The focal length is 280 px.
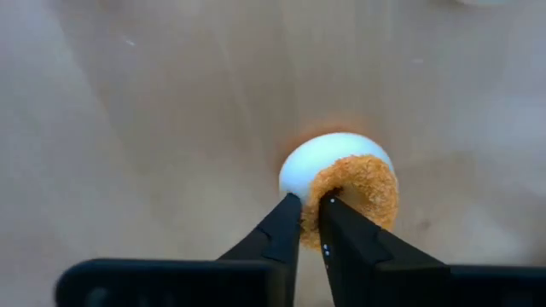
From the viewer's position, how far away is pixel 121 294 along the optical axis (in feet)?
0.115

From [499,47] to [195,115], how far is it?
12.1 centimetres

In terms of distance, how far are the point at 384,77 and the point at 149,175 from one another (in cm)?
9.9

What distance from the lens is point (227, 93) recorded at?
0.326 feet

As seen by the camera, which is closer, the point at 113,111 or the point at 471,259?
the point at 113,111

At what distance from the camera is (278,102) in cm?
10.4

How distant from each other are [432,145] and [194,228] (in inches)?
4.44

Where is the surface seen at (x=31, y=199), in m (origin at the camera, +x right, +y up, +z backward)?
(-0.094, -0.017, -0.106)

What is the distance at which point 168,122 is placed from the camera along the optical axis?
0.101 m

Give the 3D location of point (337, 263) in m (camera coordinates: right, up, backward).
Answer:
(0.016, -0.028, -0.072)

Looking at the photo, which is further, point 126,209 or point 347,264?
point 126,209

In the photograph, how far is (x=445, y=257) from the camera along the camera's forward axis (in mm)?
159

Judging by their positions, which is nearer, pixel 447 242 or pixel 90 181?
pixel 90 181

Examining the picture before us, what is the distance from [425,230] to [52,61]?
7.00 inches

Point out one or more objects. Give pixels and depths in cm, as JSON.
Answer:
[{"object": "tiny donut", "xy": [346, 174], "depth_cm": 9.7}]

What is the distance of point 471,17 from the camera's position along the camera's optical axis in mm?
101

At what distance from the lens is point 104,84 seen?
0.092m

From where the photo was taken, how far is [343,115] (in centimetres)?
11.0
